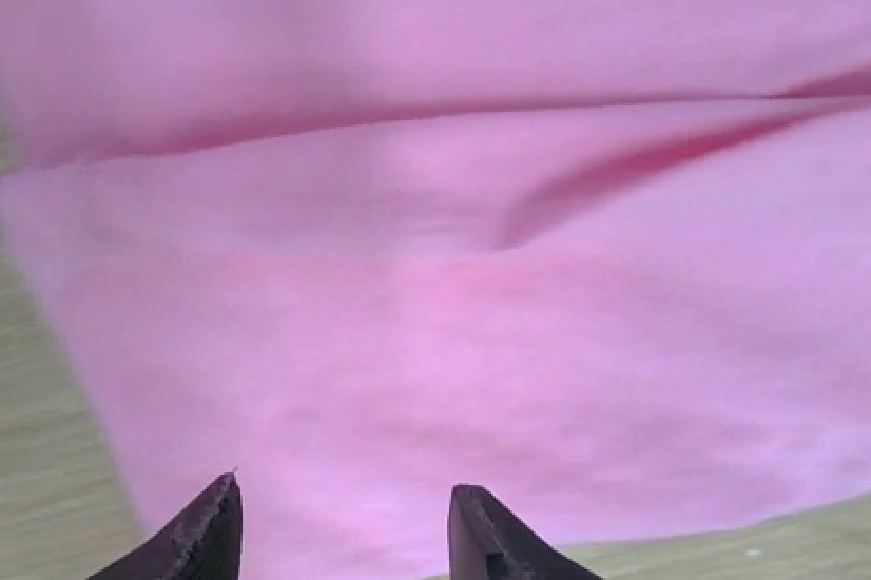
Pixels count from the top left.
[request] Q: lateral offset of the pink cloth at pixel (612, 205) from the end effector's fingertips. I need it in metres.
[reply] Right 0.065 metres
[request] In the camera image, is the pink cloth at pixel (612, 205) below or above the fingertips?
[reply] Above
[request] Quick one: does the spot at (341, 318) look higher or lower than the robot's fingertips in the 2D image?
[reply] Higher
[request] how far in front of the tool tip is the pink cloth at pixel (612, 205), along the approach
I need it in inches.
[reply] About 3.4 inches
